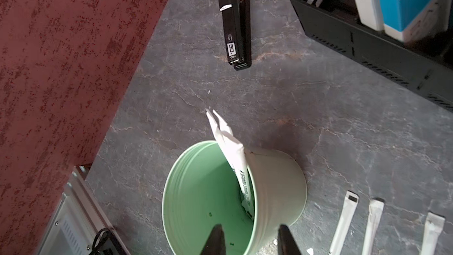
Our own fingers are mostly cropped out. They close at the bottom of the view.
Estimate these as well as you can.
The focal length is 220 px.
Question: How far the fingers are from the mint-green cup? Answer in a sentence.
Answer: The straight-line distance between the gripper tips and the mint-green cup is 17.3 cm.

